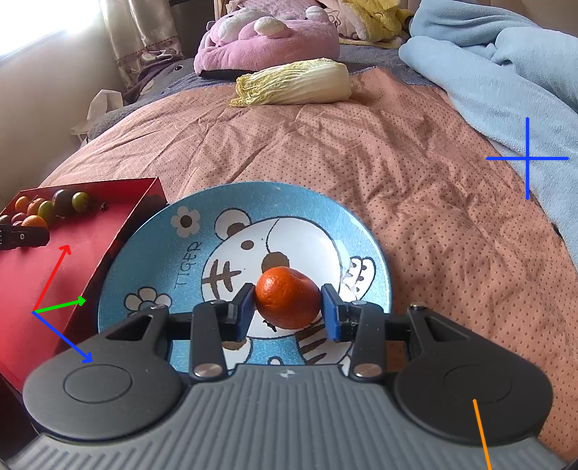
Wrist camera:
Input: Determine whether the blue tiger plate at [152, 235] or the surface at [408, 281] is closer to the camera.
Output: The nearer one is the surface at [408, 281].
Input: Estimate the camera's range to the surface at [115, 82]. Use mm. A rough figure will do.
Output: Looks like 1205mm.
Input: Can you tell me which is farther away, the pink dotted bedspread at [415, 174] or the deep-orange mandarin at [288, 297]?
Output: Probably the pink dotted bedspread.
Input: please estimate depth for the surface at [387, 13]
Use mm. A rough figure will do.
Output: About 804mm.
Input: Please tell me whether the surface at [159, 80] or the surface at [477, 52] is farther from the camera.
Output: The surface at [159, 80] is further.
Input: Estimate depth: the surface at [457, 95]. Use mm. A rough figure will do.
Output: Looks like 344mm.
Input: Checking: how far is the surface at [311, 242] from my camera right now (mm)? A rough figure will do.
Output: Somewhere near 220mm.
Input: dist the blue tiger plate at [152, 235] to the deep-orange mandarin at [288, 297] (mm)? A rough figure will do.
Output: Close to 150mm.
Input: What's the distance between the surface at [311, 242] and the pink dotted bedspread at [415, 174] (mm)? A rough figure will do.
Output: Around 142mm, point to point.
